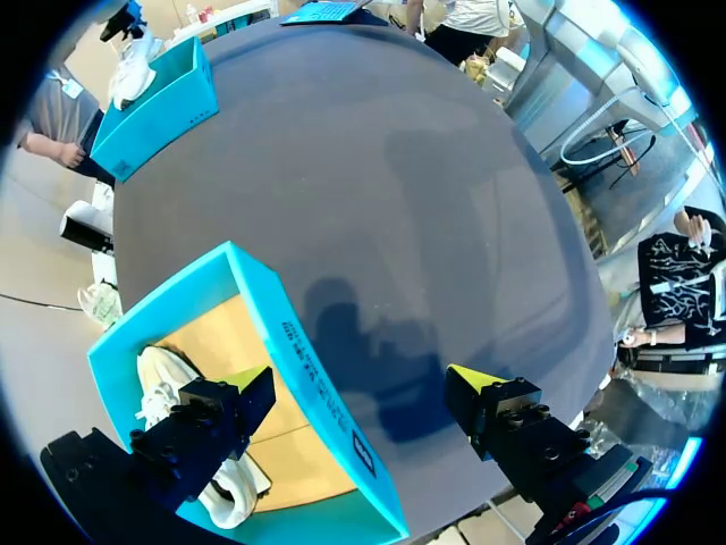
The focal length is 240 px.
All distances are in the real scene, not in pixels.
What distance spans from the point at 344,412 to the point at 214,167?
45.0 centimetres

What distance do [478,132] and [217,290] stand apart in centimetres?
55.5

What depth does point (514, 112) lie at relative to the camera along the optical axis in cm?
60.2

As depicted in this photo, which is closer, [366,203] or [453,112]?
[366,203]

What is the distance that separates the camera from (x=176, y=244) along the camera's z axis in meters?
0.32

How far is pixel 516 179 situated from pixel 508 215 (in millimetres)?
101

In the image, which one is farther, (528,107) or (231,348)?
(528,107)

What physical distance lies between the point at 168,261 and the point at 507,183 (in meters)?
0.64

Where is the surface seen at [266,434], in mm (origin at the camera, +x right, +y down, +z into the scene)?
(-140, 230, 278)

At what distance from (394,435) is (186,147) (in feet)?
2.16

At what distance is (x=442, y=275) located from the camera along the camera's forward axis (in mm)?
341

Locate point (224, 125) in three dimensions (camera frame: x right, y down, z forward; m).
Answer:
(-0.283, -0.314, 0.361)

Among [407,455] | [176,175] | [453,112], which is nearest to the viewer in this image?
[407,455]

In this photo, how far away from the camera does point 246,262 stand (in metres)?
0.21

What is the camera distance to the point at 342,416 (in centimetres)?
24.6

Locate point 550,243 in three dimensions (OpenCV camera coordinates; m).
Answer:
(0.385, -0.070, 0.372)

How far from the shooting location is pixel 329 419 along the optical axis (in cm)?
19.7

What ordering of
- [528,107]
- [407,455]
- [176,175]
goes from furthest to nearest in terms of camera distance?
[528,107], [176,175], [407,455]

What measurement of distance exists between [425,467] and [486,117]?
721mm

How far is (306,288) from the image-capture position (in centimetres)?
32.3

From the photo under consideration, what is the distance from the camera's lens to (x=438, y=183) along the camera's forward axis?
368 mm

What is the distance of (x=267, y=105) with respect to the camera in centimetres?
37.5

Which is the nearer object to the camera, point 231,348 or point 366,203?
point 231,348
